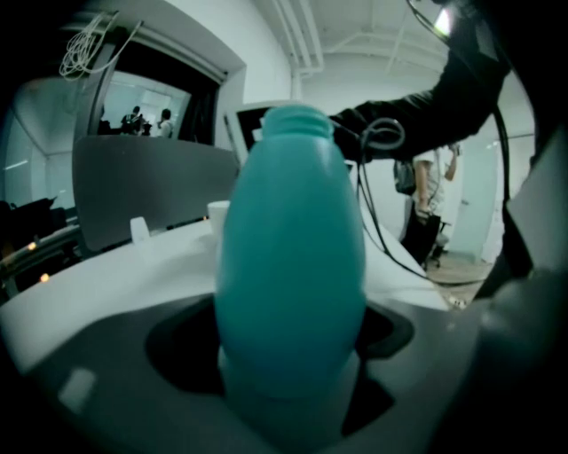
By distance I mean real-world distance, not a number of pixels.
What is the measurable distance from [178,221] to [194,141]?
2.820 feet

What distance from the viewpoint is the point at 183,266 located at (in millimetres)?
168

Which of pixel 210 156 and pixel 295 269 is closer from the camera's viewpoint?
pixel 295 269

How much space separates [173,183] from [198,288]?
1.030 feet

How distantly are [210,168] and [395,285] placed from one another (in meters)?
0.542

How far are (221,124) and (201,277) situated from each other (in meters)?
1.035

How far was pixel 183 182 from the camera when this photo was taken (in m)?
0.313

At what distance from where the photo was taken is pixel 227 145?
0.774 metres

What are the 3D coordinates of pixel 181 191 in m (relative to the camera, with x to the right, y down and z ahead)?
(-0.290, -0.098, 0.313)

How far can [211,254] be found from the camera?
21.0 centimetres

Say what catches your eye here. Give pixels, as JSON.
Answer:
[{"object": "spray bottle", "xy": [291, 257]}]

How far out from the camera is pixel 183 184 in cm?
31.5

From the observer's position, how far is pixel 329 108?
132.9cm

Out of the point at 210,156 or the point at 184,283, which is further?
the point at 210,156

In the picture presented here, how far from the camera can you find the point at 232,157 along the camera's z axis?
0.465m

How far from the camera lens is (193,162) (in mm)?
329

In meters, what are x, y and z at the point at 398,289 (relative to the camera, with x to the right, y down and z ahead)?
(0.152, 0.085, 0.137)

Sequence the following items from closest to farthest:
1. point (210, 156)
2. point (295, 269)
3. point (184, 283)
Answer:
point (295, 269) → point (184, 283) → point (210, 156)
